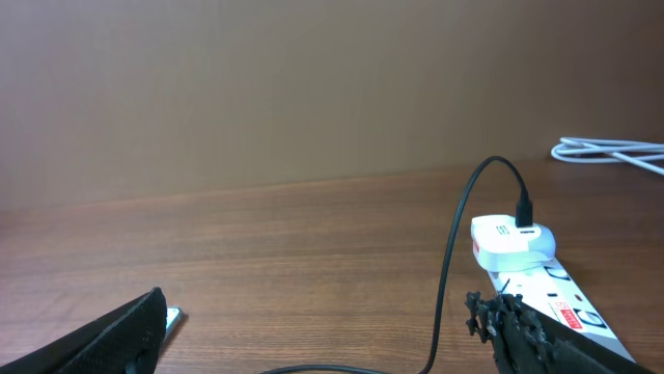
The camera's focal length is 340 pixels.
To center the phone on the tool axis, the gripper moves 16.3cm to the left and 20.2cm down.
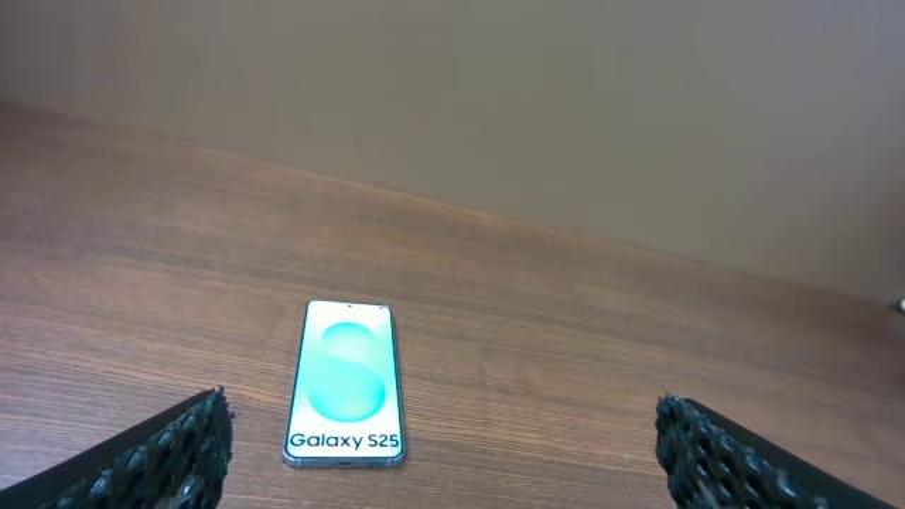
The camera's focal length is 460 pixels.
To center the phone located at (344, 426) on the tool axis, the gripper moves 6.6cm to the left and 14.3cm down.
